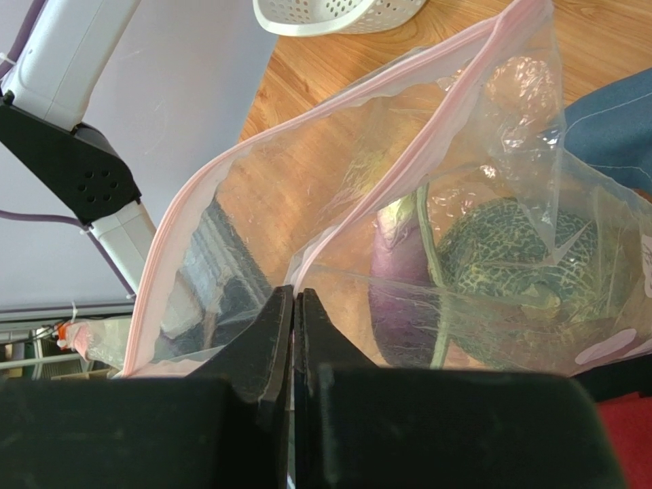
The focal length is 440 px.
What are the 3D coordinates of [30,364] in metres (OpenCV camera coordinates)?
(-2.684, 1.090, 3.751)

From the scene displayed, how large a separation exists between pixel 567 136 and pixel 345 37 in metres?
0.34

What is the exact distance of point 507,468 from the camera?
0.100ft

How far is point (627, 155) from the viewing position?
0.25m

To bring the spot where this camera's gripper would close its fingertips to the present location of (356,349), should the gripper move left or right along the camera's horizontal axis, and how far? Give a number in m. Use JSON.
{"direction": "right", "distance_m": 0.018}

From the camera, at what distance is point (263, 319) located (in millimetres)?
109

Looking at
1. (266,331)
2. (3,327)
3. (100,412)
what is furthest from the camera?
(3,327)

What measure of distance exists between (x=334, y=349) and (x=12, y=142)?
34.7cm

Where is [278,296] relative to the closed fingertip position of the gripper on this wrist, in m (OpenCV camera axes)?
(-0.002, -0.001, -0.018)

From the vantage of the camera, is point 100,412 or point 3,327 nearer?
point 100,412

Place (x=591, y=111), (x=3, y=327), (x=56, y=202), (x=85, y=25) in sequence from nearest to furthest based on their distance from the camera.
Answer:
(x=591, y=111) → (x=85, y=25) → (x=56, y=202) → (x=3, y=327)

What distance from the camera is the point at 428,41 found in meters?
0.45

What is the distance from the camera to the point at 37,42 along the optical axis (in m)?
0.31

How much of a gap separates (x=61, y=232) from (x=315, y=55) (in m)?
0.52

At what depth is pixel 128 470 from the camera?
0.094ft

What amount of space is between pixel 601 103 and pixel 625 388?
18.6cm

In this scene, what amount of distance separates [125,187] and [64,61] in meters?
0.11

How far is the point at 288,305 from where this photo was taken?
122mm

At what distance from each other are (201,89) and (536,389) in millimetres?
735

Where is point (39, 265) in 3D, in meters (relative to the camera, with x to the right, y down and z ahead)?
(-0.513, 0.038, 0.743)

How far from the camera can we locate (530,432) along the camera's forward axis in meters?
0.03

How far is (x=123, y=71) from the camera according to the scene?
610 mm

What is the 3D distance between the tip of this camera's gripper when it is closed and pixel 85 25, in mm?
311

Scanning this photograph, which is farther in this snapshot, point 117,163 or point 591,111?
point 117,163

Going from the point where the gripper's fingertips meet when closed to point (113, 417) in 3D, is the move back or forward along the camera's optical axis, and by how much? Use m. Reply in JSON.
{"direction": "back", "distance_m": 0.118}

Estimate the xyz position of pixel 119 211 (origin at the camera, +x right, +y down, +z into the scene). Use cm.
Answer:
(-19.6, -3.1, 40.0)

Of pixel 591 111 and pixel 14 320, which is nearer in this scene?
pixel 591 111
